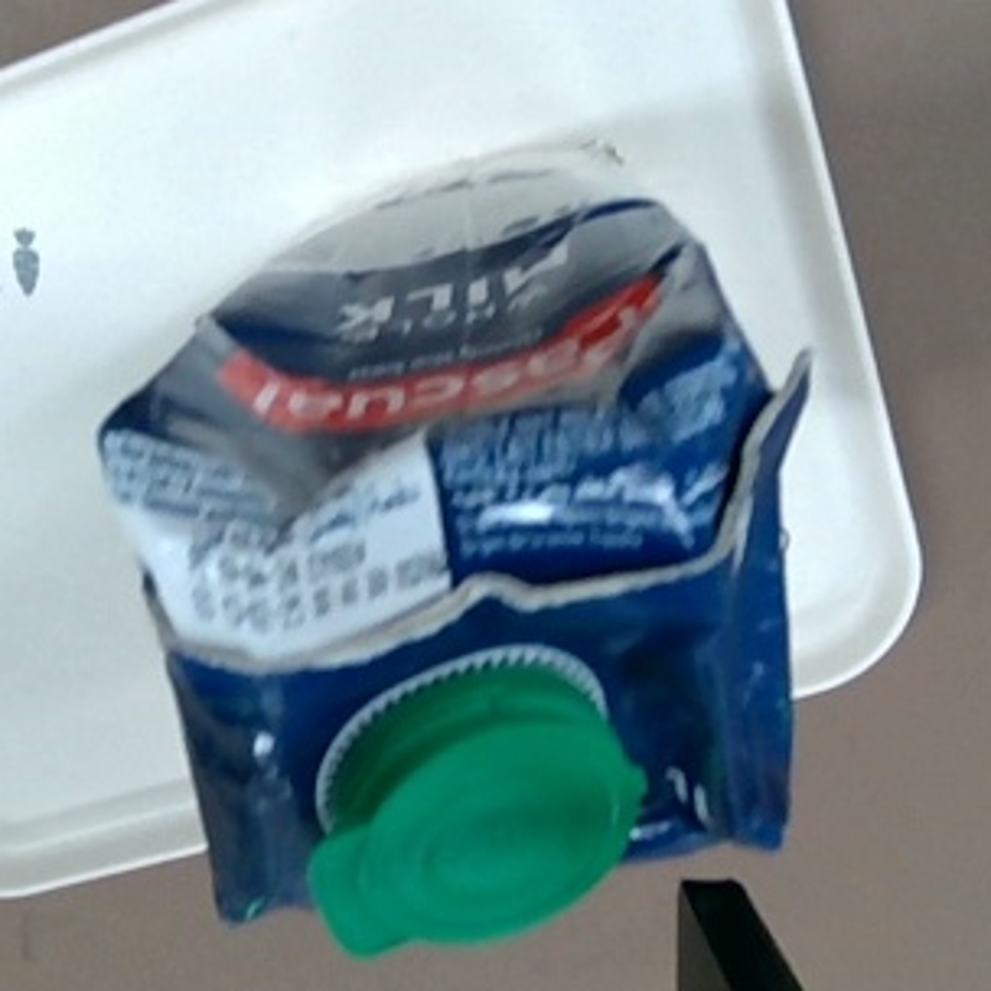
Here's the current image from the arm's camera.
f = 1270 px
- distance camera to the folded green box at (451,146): can't see any folded green box
- depth at the carton at (448,526): 12 centimeters
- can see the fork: false
